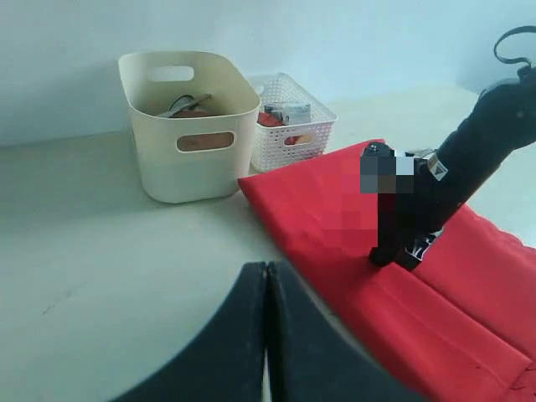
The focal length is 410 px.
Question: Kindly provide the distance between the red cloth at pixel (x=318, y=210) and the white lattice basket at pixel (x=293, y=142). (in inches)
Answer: Approx. 5 inches

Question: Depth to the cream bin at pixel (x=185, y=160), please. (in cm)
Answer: Approx. 54 centimeters

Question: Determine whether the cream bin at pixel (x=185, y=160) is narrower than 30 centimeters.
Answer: Yes

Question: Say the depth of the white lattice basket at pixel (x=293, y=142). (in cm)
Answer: Approx. 67 centimeters

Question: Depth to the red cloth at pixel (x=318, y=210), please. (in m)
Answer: Approx. 0.60 meters

